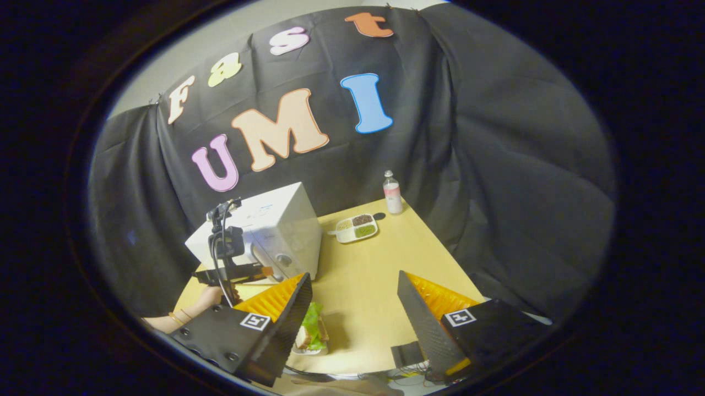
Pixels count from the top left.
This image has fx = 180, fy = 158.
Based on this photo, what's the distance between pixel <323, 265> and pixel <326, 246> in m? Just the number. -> 0.102
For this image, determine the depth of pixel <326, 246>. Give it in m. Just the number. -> 0.629
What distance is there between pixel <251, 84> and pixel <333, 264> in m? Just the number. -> 0.888
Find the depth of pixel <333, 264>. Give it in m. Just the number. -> 0.538
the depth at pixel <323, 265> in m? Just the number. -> 0.540
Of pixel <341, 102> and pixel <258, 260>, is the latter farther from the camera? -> no
